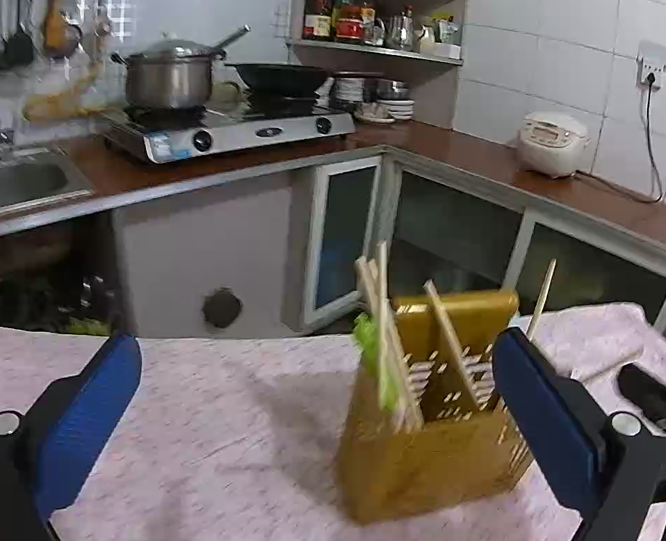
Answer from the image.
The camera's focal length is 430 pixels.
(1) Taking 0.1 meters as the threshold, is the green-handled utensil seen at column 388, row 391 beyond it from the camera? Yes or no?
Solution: yes
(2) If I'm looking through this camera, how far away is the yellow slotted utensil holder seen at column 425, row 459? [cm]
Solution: 26 centimeters
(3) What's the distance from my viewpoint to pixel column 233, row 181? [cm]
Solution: 107 centimeters
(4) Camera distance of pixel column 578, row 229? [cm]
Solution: 102 centimeters
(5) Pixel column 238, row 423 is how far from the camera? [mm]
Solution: 371 millimeters
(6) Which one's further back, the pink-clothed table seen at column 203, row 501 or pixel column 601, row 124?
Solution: pixel column 601, row 124
